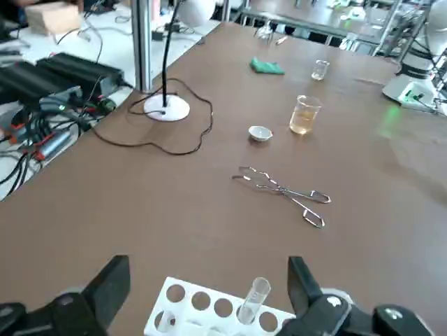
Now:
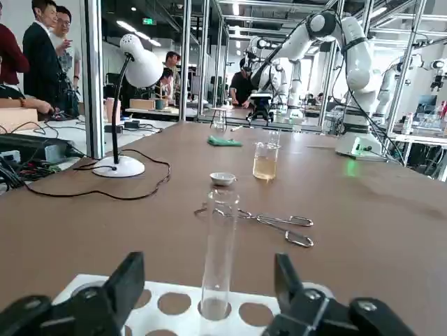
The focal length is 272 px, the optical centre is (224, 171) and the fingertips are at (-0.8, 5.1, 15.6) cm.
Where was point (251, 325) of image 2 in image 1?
[265, 330]
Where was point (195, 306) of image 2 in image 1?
[234, 311]
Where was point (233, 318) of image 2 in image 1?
[255, 324]
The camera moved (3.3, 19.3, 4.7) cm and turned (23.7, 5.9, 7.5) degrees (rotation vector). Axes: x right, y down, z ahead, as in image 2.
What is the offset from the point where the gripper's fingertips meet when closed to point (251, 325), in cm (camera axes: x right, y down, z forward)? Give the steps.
Match in image 1: (265, 330)
Lens distortion: small
Without the rotation = (265, 330) rotated by (-23.7, -5.9, -7.5) degrees = (287, 529)
Disparity in y = 529 − 325 = 204 px
Pixels from centre = 529 − 171 = 358 px
Depth = (focal length × move down − pixels from centre × move ahead) ÷ disparity = (272 × 19.3 − 358 × 4.7) ÷ 204 = (5249.6 − 1682.6) ÷ 204 = 3567 ÷ 204 = 17.5 cm
Right of the camera = (x − centre x) × depth ÷ focal length = (251 − 224) × 17.5 ÷ 272 = 1.7 cm
Down from the camera = (y − centre y) × depth ÷ focal length = (325 − 171) × 17.5 ÷ 272 = 9.9 cm
From the fingertips = (right, down, depth) − fingertips = (1.7, 9.9, 17.5) − (-0.8, 5.1, 15.6) = (2.5, 4.8, 1.9) cm
Between the fingers? no
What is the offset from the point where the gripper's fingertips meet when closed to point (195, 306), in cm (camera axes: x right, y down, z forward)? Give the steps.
Match in image 1: (234, 311)
Lens distortion: small
Without the rotation = (234, 311) rotated by (-23.7, -5.9, -7.5) degrees = (239, 503)
Disparity in y = 503 − 306 = 197 px
Pixels from centre = 503 − 171 = 332 px
Depth = (focal length × move down − pixels from centre × move ahead) ÷ disparity = (272 × 19.3 − 332 × 4.7) ÷ 197 = (5249.6 − 1560.4) ÷ 197 = 3689.2 ÷ 197 = 18.7 cm
Right of the camera = (x − centre x) × depth ÷ focal length = (195 − 224) × 18.7 ÷ 272 = -2.0 cm
Down from the camera = (y − centre y) × depth ÷ focal length = (306 − 171) × 18.7 ÷ 272 = 9.3 cm
From the fingertips = (right, down, depth) − fingertips = (-2.0, 9.3, 18.7) − (-0.8, 5.1, 15.6) = (-1.2, 4.2, 3.1) cm
Between the fingers? no
